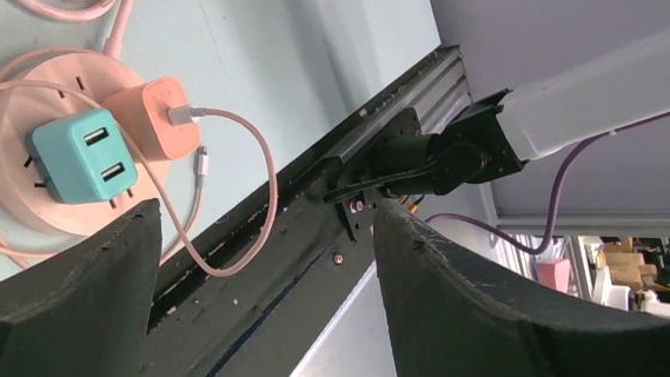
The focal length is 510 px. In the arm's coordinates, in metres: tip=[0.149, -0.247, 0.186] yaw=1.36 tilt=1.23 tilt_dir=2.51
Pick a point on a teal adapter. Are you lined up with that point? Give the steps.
Teal adapter: at (79, 150)
Spot straight below the gripper: (28, 222)
Gap right in the picture ≈ -0.002 m
Gap up in the picture ≈ 0.030 m
Picture right, in the arm's axes = (cos(yaw), sin(yaw)) = (cos(1.36), sin(1.36)) = (0.209, 0.978)
Picture up, in the arm's axes = (-sin(yaw), cos(yaw)) = (-0.978, 0.209)
Move = gap right × picture right + gap up × picture up = -0.002 × (0.209, 0.978) + 0.030 × (-0.978, 0.209) = (-0.030, 0.004) m
Goal = tip + move = (0.149, -0.247) + (-0.030, 0.004) = (0.119, -0.243) m
Length of the move = √((-0.030)² + 0.004²) = 0.030 m
Lined up (within 0.02 m)? 0.030 ≥ 0.02, so no
